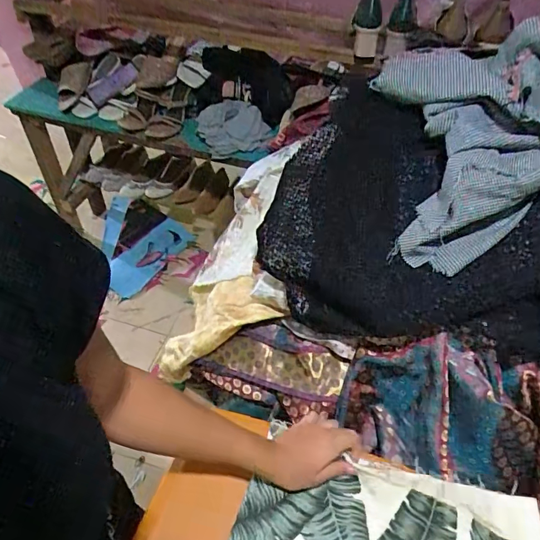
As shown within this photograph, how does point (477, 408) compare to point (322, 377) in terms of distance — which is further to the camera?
point (322, 377)

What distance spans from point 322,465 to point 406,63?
1.935ft

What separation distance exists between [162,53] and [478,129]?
1.211 metres

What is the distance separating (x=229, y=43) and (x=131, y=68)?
33.2 centimetres

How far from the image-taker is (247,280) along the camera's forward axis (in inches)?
33.59

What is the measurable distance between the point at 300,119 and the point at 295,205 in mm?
470

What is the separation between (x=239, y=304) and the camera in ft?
2.673

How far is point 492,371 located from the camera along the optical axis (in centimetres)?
60.7

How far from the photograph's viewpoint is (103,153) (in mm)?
1935

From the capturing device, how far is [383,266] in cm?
60.6

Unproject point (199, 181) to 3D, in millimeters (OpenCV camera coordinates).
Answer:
(-297, -375, 1845)

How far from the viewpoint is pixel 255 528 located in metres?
0.498

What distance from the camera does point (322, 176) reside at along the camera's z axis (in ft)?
2.313

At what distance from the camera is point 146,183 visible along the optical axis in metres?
1.699

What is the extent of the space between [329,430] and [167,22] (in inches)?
47.31

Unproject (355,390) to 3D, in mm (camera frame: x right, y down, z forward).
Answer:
(136, 192, 694)

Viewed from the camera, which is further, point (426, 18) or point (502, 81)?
point (426, 18)

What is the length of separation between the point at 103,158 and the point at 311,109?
4.062ft

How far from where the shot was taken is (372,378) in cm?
69.1

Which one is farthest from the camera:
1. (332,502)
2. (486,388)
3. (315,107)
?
(315,107)

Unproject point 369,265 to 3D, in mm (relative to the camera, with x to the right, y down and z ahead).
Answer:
(140, -7, 613)

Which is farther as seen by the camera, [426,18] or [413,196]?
[426,18]

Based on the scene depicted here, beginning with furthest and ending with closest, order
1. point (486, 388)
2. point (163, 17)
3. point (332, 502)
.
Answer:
1. point (163, 17)
2. point (486, 388)
3. point (332, 502)
